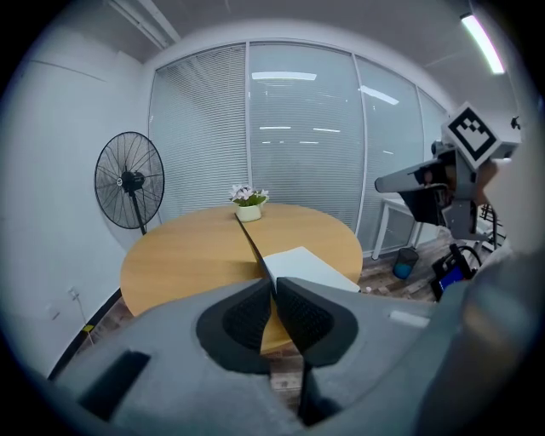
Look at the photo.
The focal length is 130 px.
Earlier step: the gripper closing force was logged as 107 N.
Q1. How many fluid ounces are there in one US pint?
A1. 16 US fluid ounces

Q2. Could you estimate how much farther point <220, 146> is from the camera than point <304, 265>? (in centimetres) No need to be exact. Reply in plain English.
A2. Approximately 68 cm.

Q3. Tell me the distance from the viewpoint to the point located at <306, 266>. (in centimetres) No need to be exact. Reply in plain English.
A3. It's roughly 30 cm from the lens.

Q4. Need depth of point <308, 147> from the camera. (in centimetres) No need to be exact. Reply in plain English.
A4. It's about 102 cm away.

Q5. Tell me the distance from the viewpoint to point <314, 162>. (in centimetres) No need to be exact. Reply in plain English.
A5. It's about 106 cm away.

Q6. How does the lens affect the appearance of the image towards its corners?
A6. Fisheye distortion with dark corners

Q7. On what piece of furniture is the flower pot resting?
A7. On the wooden table

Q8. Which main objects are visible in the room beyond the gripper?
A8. Fan, table, potted flowers, blinds, bin, robotic equipment

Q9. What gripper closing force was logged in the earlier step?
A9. The logged gripper closing force was 107 N.

